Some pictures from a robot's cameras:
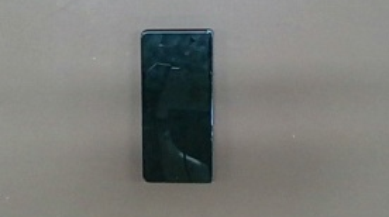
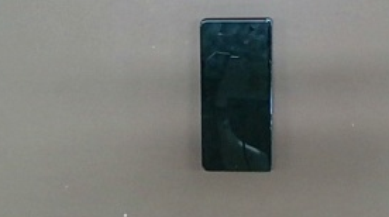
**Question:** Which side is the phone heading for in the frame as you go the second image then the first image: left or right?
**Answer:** left

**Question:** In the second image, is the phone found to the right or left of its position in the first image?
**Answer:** right

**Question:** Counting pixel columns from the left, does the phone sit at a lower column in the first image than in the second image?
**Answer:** yes

